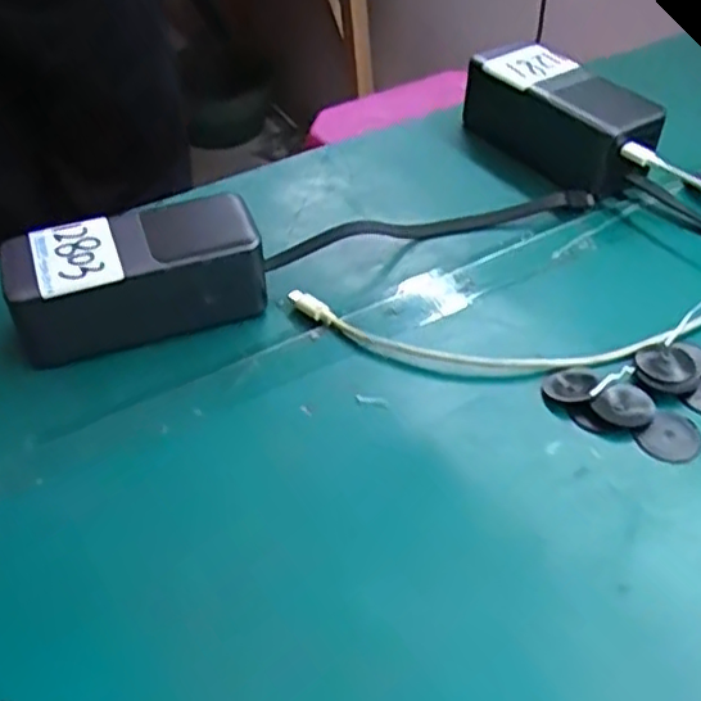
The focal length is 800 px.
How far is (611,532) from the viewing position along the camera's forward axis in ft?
1.099

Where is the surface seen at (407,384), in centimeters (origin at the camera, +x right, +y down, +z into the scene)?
(2.8, 1.7, 39.6)

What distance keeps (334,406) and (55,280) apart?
145 mm

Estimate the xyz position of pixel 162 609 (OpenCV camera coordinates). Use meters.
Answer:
(-0.078, 0.107, 0.324)

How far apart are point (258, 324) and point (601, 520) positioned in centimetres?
19.7

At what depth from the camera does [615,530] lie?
0.336 metres

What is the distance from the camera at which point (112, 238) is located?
393 mm

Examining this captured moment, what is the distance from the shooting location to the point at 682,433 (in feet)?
1.209

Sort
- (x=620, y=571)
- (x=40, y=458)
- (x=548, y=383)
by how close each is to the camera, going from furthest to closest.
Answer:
(x=548, y=383), (x=40, y=458), (x=620, y=571)

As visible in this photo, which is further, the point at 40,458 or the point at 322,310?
the point at 322,310

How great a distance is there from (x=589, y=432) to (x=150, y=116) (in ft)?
2.385

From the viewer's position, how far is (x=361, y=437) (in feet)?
1.209

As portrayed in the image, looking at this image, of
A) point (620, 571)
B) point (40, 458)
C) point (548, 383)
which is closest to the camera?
point (620, 571)

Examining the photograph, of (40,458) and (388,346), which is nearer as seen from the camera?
(40,458)

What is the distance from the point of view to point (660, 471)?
357 mm

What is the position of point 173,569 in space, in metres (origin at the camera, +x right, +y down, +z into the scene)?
(-0.075, 0.093, 0.333)

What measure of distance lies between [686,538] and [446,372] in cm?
13.0

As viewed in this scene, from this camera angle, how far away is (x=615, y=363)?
0.397 meters

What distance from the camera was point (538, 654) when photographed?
30.0 centimetres

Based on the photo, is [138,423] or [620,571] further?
[138,423]

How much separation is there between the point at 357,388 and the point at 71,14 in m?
0.431

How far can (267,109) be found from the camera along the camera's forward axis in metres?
1.674

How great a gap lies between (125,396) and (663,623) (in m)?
0.253
